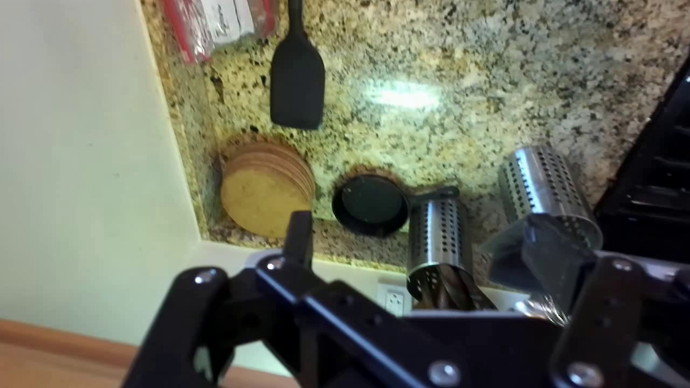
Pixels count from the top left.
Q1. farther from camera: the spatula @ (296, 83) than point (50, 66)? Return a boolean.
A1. True

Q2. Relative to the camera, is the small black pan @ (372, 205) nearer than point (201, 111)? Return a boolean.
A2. False

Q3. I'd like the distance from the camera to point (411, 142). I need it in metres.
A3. 0.736 metres

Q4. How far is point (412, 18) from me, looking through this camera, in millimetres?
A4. 597 millimetres

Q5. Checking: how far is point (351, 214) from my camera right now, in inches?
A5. 33.8 inches

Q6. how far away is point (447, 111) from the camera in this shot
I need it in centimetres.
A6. 68.7 centimetres

